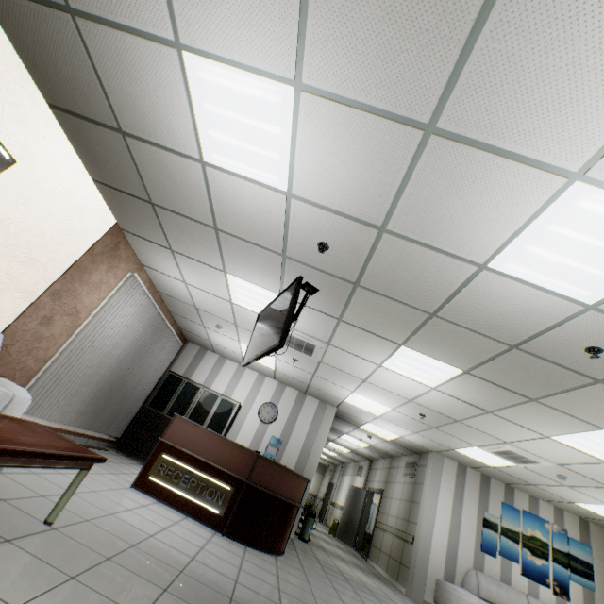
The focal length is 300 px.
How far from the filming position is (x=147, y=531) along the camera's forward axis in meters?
3.25

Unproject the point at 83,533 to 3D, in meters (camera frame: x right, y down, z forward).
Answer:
(-1.83, 1.94, 2.52)

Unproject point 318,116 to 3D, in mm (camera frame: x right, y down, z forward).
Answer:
(128, -1432, 2332)

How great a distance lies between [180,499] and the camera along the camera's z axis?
4680 millimetres

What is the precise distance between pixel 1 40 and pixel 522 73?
4.42 meters

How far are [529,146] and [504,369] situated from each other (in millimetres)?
3087

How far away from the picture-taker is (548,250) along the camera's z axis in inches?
97.3

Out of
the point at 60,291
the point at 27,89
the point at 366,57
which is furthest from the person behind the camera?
the point at 60,291

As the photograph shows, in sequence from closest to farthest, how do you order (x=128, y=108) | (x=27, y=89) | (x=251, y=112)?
1. (x=251, y=112)
2. (x=128, y=108)
3. (x=27, y=89)

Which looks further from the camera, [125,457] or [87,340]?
[125,457]

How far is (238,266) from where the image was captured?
4609mm

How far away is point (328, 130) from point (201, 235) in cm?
257

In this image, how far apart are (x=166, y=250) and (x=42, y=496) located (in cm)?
353

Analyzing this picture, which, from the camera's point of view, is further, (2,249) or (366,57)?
(2,249)

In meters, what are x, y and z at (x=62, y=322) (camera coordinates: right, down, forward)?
(-3.78, 0.32, 4.78)

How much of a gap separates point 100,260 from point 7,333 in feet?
5.24

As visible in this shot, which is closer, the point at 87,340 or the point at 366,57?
the point at 366,57

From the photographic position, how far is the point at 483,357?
4.01m

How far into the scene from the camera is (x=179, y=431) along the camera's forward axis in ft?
16.9

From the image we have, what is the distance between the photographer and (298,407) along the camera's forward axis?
8.81 meters

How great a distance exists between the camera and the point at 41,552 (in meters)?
1.99

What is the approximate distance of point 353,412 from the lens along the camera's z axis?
8609 millimetres

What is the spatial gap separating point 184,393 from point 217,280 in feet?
14.4
